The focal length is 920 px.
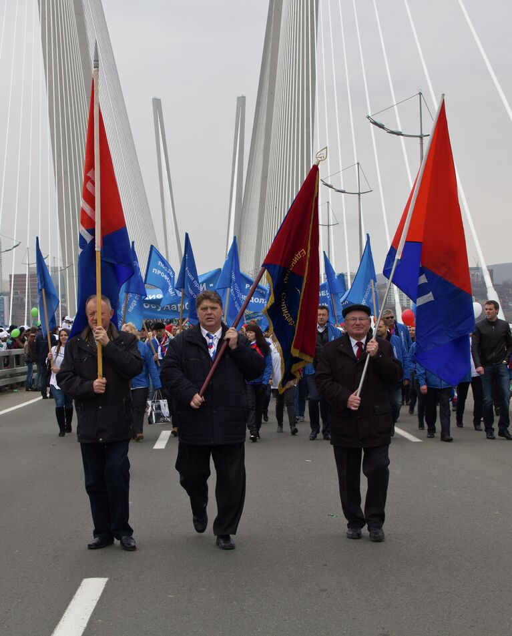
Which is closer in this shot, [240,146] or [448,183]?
[448,183]

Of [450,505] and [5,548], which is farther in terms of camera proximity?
[450,505]

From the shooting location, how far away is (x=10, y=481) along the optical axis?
8234mm

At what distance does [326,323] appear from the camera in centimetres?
1219

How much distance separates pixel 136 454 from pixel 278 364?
120 inches

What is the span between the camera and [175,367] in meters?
5.56

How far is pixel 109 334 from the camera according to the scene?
561 centimetres

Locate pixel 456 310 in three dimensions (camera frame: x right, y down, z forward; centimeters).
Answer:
(140, -5, 645)

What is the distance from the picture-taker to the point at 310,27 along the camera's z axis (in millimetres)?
35875

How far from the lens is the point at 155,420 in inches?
548

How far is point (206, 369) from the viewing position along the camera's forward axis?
5559 millimetres

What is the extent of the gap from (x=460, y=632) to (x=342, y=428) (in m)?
2.01

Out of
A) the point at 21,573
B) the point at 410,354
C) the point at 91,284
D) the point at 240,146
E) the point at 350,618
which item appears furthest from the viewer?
the point at 240,146

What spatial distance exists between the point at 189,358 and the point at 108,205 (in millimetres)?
1319

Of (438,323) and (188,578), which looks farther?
(438,323)

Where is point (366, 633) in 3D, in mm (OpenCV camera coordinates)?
(458, 1313, 3830)

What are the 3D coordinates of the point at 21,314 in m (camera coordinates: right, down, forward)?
(-10.84, -0.15, 42.50)

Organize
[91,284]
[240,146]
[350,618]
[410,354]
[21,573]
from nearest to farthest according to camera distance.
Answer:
[350,618] < [21,573] < [91,284] < [410,354] < [240,146]

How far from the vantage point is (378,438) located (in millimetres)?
5633

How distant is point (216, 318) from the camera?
5613mm

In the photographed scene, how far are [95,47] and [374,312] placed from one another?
10404 millimetres

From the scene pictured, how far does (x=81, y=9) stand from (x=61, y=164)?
6.79 metres

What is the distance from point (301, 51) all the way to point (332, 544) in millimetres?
34097
